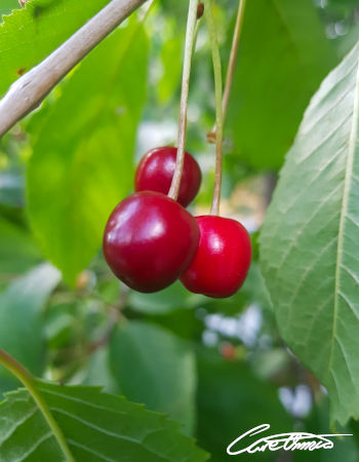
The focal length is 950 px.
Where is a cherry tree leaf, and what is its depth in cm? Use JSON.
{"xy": [155, 370], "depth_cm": 34.1}
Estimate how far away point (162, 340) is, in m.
0.351
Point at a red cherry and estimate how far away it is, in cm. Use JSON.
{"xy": [150, 240], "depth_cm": 19.0}
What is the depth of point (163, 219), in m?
0.191
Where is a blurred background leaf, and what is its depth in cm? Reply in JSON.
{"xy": [87, 150], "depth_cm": 28.7}
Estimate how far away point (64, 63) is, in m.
0.183
